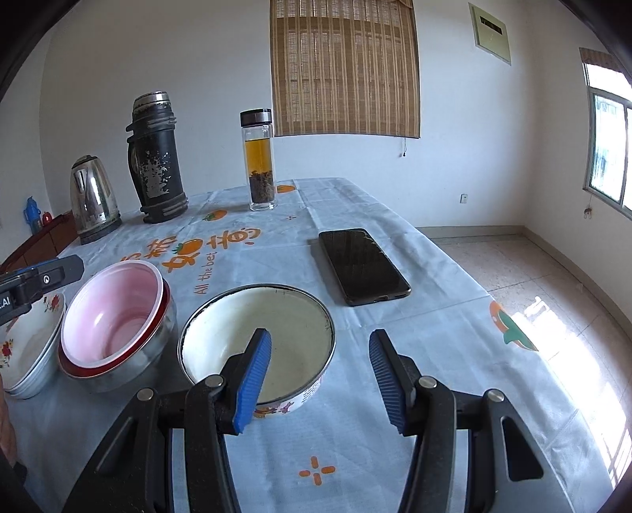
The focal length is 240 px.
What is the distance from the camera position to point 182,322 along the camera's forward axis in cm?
22.2

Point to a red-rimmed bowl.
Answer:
(118,371)

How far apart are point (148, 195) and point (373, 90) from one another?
1.775 m

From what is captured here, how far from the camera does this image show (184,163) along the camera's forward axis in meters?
1.528

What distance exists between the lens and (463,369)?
166 mm

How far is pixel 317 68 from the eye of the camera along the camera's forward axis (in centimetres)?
133.2

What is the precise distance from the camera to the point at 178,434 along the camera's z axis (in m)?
0.123

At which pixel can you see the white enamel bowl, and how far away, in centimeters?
[292,316], 18.7 centimeters

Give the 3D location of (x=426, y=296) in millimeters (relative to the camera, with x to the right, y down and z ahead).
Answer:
(118, 28, 247)

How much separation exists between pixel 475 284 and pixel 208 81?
195.5cm

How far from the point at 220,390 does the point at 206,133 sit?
74.91 inches

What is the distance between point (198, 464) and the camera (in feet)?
0.132

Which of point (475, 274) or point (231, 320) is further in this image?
point (475, 274)

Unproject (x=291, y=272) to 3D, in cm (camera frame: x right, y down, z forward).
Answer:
(-3.3, 0.2, 29.5)

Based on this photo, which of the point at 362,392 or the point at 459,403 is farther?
the point at 362,392

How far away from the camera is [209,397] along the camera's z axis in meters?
0.067

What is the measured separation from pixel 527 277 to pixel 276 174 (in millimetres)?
2344

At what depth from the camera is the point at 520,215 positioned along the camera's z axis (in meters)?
2.185

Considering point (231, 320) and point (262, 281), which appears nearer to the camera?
point (231, 320)
